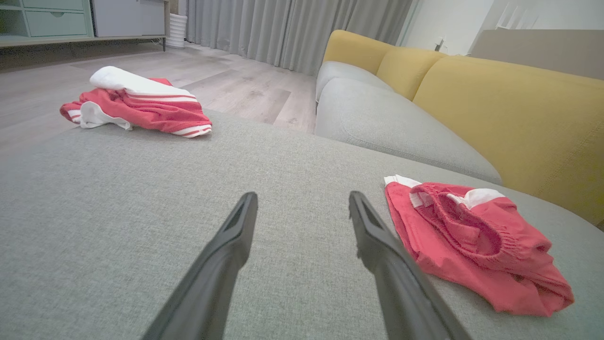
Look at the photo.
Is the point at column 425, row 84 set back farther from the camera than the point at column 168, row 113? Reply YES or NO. YES
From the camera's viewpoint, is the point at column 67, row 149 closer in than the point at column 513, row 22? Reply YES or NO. YES
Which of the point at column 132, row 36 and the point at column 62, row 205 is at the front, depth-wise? the point at column 62, row 205
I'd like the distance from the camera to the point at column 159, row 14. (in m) 2.23 meters
